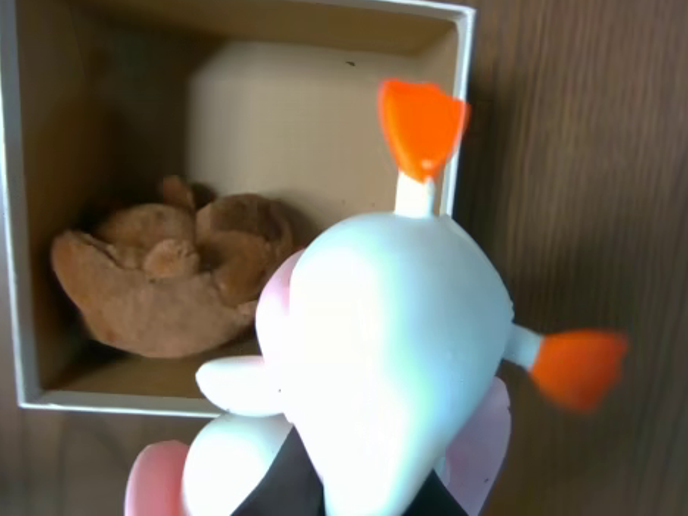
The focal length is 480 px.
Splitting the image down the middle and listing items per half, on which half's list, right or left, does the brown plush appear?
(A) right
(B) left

B

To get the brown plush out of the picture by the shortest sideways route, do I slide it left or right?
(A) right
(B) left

B

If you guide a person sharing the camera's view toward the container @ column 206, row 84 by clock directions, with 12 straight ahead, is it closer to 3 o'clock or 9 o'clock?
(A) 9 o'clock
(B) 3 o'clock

A

